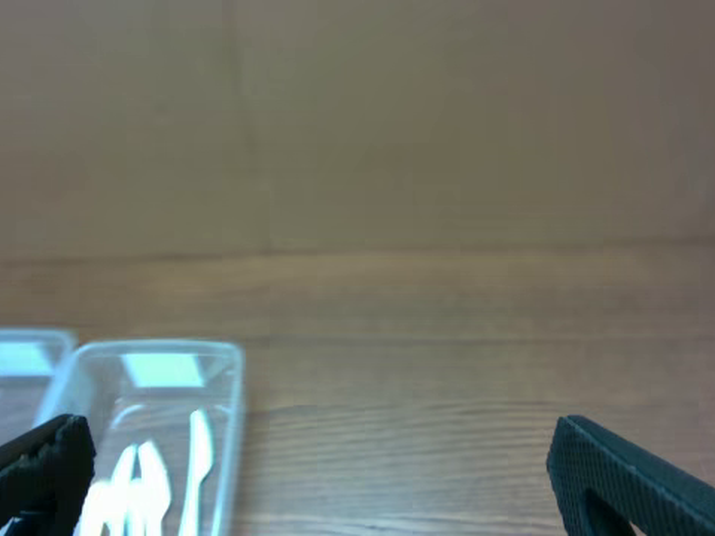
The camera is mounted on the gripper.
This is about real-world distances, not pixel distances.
The distance from the spot at pixel [520, 201] to the spot at pixel [475, 369] is 244 mm.
The spot at pixel [651, 235] sits 738 mm from the camera.
The distance of the spot at pixel [265, 234] from the spot at pixel [462, 195] is about 283 mm.
In camera coordinates, the spot at pixel [520, 201] has a depth of 682 mm.
